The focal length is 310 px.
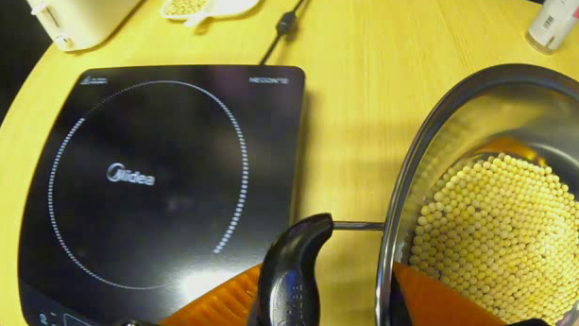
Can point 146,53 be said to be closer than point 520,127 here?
No

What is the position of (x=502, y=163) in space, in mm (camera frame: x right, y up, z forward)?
(159, -3, 187)

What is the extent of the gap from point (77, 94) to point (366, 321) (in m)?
0.371

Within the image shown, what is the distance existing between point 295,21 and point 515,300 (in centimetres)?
40.7

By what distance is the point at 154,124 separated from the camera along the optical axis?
0.236 metres

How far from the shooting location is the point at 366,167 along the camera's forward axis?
258 millimetres

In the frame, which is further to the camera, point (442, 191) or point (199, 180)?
point (199, 180)

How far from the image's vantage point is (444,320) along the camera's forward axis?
79mm

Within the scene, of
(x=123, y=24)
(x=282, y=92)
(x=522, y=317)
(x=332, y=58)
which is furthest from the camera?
(x=123, y=24)

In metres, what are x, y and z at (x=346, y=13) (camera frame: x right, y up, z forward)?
(0.070, 0.225, 0.351)

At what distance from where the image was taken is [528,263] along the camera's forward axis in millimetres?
155

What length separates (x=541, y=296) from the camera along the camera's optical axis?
0.142 metres

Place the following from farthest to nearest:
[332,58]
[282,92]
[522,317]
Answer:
[332,58], [282,92], [522,317]

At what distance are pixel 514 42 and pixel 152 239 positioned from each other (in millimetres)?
504

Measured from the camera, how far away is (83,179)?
8.70 inches

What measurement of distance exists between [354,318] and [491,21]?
47.6 centimetres

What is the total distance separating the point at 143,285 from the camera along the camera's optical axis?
18.1 centimetres

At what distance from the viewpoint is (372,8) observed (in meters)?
0.353

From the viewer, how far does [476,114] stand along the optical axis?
0.154 m

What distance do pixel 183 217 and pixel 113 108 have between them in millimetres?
146

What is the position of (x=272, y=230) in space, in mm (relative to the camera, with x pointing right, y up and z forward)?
(-12, -50, 193)

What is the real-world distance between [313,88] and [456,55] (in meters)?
0.190

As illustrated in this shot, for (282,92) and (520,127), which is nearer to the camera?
(520,127)
